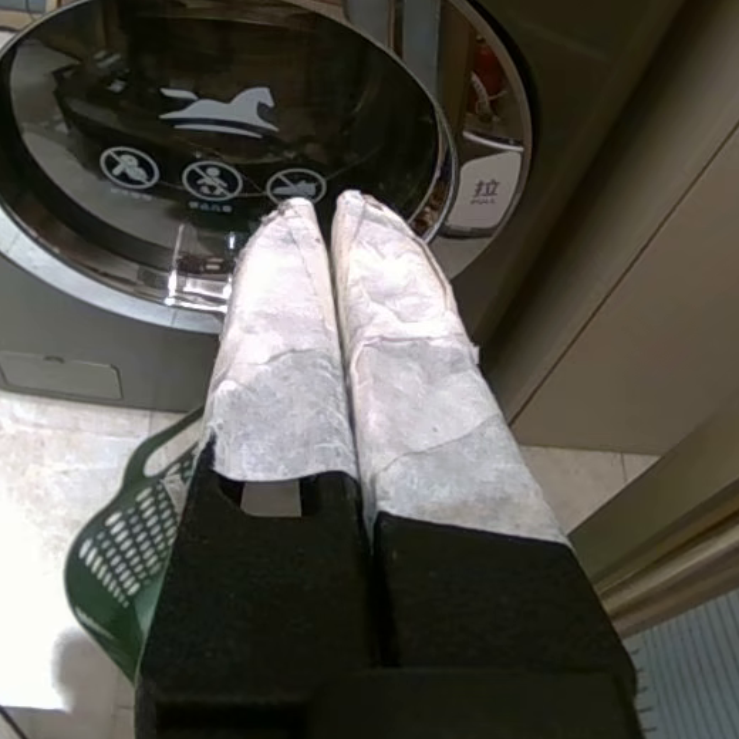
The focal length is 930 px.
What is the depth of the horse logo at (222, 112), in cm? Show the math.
Physical size ~ 8.1 cm
Endpoints: (161, 114), (260, 112)
Size in the image = sqrt((260 - 161)**2 + (114 - 112)**2) = 99 px
Depth = focal length * physical size / size in the image = 930 * 8.1 / 99 = 76.1 cm
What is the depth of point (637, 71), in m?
0.708
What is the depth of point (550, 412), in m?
1.178
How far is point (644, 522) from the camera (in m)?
0.544
